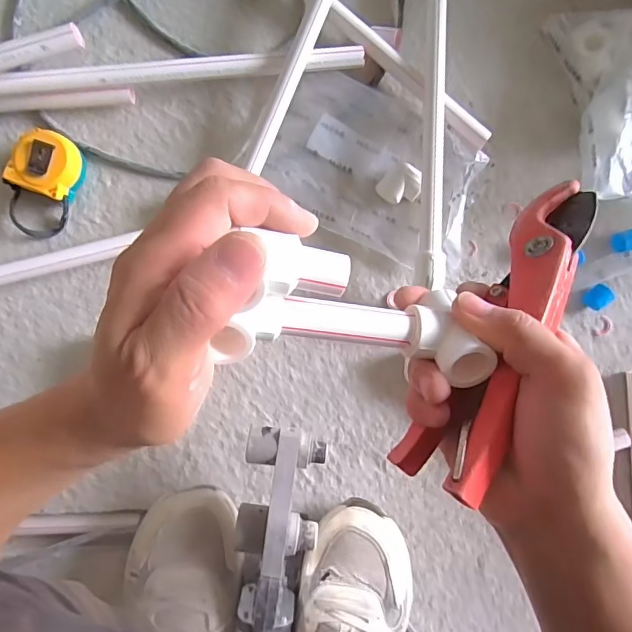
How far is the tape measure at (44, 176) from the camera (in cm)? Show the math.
Edge pixels: (59, 133), (20, 230)
Actual size ≈ 10.8 cm
Size in the image = sqrt((59 - 20)^2 + (230 - 133)^2) = 105 px
Focal length ≈ 480 px
Depth = focal length * actual size / size in the image = 480 * 10.8 / 105 = 49.4 cm
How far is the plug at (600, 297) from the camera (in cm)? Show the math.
Edge pixels: (583, 305), (611, 289)
Actual size ≈ 3.6 cm
Size in the image = sqrt((611 - 583)^2 + (305 - 289)^2) = 32 px
Depth = focal length * actual size / size in the image = 480 * 3.6 / 32 = 54.0 cm
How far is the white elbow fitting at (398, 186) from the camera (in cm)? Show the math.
Edge pixels: (375, 186), (421, 186)
Actual size ≈ 4.9 cm
Size in the image = 421 - 375 = 46 px
Depth = focal length * actual size / size in the image = 480 * 4.9 / 46 = 51.1 cm
